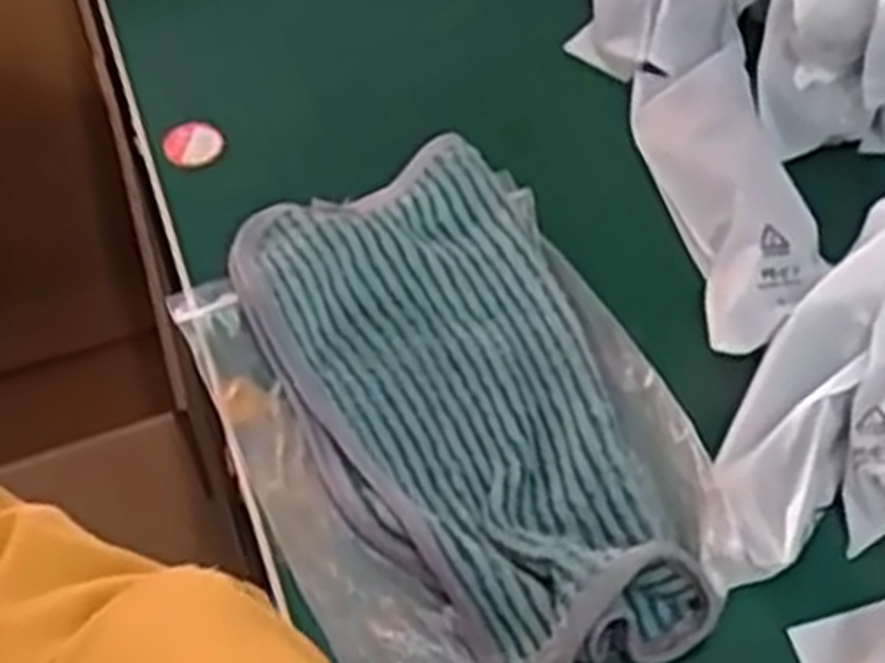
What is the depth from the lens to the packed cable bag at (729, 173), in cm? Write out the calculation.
Edge pixels: (649, 73), (753, 352)
Real size across the view ≈ 11.6 cm
Apparent size = √((753 − 649)² + (352 − 73)²) = 298 px
Focal length ≈ 1330 px
Distance = focal length × real size / apparent size = 1330 × 11.6 / 298 = 51.8 cm
